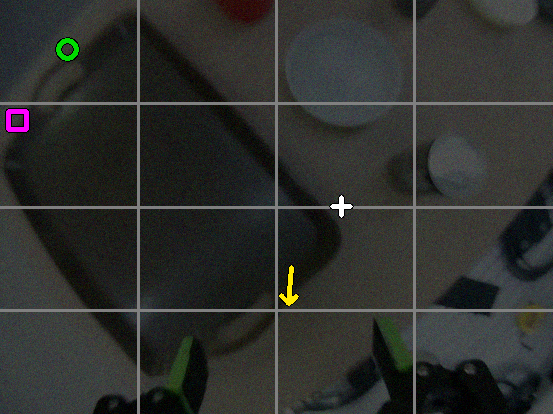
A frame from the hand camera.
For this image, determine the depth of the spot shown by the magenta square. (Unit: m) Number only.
0.309
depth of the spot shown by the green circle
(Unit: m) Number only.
0.305
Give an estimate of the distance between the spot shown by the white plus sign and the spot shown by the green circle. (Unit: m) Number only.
0.396
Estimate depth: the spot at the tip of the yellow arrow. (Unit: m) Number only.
0.336
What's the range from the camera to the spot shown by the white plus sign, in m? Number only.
0.335
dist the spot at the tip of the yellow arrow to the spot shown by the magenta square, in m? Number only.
0.424
